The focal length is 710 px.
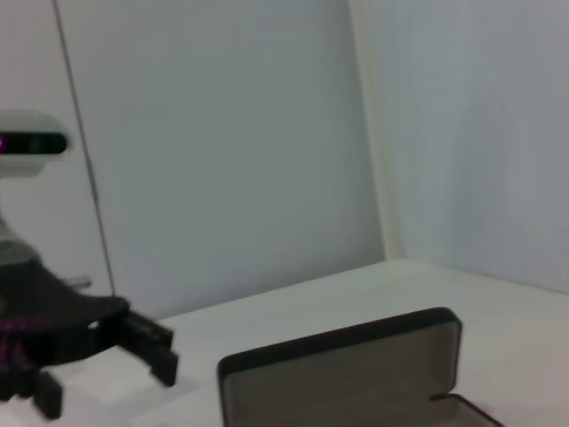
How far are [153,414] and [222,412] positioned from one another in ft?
0.508

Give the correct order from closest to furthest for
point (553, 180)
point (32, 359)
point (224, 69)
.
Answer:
point (32, 359) < point (553, 180) < point (224, 69)

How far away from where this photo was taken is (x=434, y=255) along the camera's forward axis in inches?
35.29

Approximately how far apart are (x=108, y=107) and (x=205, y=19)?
15.1cm

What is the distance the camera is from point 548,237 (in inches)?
28.19

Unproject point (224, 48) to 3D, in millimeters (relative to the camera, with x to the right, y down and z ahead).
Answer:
(-69, -192, 818)

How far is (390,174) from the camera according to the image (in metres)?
0.924

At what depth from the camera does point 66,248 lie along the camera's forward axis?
778mm

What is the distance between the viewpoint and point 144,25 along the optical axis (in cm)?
77.4

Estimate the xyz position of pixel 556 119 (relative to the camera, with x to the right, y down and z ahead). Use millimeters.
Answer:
(250, -87, 662)

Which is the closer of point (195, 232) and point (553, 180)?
point (553, 180)

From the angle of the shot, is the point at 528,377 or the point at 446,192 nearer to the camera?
the point at 528,377

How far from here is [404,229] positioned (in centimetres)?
93.5

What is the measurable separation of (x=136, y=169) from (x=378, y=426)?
44.3 centimetres

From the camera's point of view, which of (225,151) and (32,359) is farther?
(225,151)

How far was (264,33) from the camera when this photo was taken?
83.7 centimetres

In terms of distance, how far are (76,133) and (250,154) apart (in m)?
0.207

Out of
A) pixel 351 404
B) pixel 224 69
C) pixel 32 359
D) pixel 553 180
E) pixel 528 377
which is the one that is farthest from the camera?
pixel 224 69

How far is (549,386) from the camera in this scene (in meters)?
0.523

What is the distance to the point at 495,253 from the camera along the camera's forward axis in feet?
2.604

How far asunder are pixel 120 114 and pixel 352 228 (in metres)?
0.339

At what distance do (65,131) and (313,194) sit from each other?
1.460ft

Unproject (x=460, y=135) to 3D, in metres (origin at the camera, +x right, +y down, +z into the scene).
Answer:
(0.193, -0.086, 0.786)
